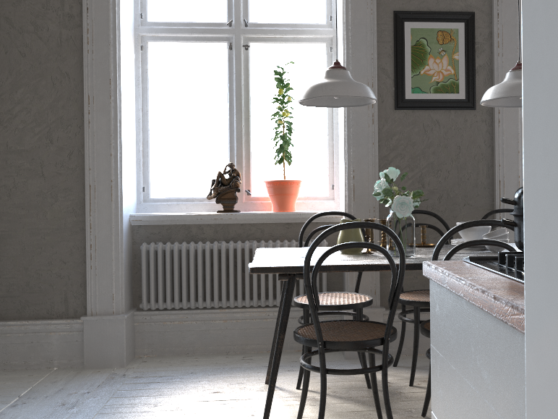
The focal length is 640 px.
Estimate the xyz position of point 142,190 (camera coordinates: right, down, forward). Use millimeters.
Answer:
(-898, -126, 4360)

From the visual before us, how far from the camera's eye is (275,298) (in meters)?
4.20

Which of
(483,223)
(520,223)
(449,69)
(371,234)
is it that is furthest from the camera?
(449,69)

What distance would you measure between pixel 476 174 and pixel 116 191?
2.22 meters

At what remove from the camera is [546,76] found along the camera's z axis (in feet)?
2.25

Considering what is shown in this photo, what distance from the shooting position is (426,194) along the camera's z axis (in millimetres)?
3961

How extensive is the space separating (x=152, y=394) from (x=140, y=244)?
1103 mm

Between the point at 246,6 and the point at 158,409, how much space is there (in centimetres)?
263

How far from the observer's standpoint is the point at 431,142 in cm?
395

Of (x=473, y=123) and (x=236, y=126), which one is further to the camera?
(x=236, y=126)

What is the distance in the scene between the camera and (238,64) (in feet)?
14.2

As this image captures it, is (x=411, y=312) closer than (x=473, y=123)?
Yes

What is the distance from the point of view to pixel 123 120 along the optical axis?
4000mm

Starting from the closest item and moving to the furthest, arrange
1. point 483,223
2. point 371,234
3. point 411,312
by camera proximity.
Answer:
point 483,223 < point 371,234 < point 411,312

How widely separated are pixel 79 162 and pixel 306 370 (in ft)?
6.59

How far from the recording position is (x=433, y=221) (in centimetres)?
396

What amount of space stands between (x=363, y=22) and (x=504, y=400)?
3262 millimetres

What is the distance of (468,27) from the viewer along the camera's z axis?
3921 millimetres

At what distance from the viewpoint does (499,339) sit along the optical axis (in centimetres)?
102

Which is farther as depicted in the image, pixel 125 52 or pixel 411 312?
pixel 125 52

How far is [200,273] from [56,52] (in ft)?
5.19

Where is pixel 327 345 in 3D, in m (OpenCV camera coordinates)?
(0.19, 0.53, 2.50)

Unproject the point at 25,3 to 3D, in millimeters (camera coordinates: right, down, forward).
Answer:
(-1499, -1227, 3953)
